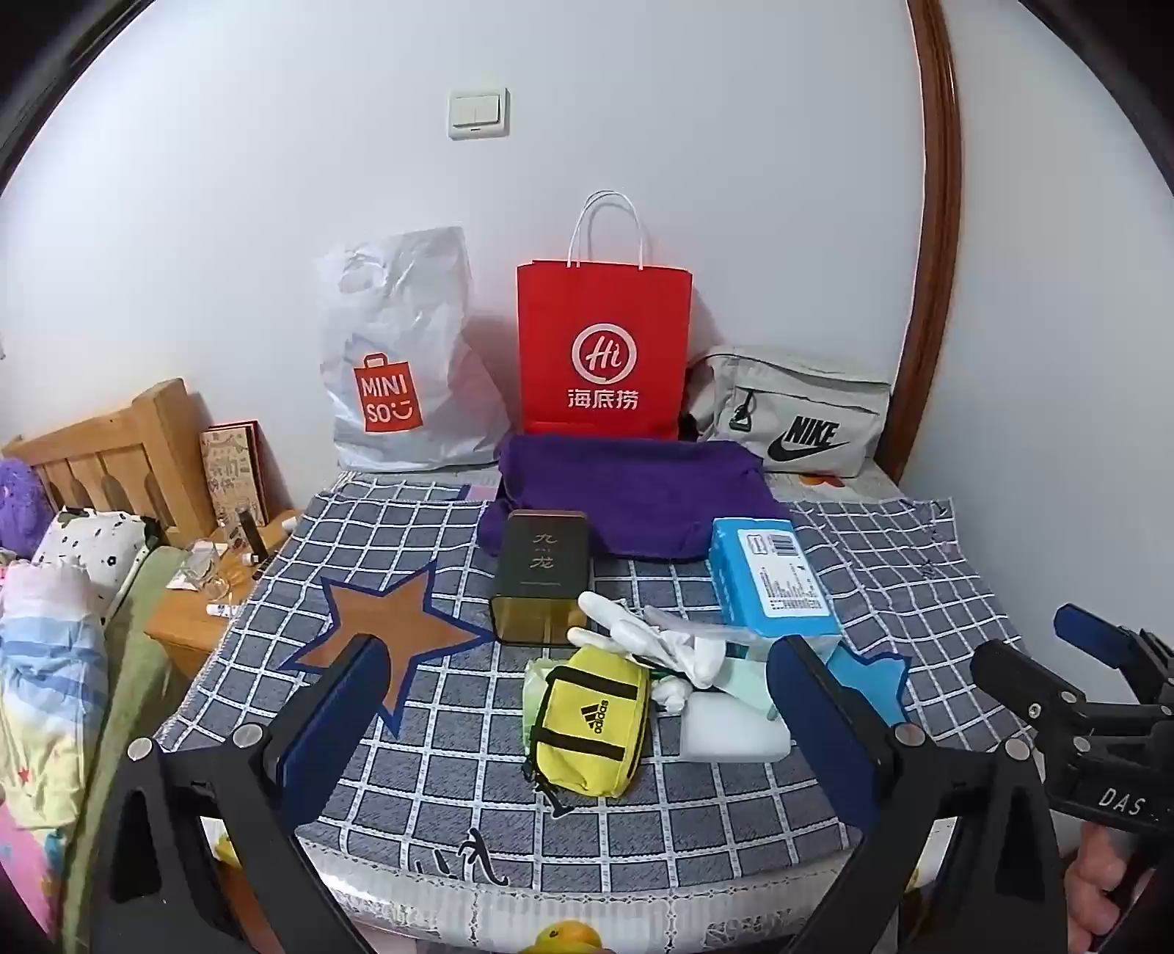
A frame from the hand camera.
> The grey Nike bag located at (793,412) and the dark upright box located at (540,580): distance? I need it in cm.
46.3 cm
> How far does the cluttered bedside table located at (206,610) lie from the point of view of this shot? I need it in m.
0.554 m
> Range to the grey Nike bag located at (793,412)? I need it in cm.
59.7 cm
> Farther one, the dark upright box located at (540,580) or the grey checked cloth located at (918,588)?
The grey checked cloth
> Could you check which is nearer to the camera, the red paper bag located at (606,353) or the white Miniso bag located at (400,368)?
The white Miniso bag
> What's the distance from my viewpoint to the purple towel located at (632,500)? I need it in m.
0.551 m
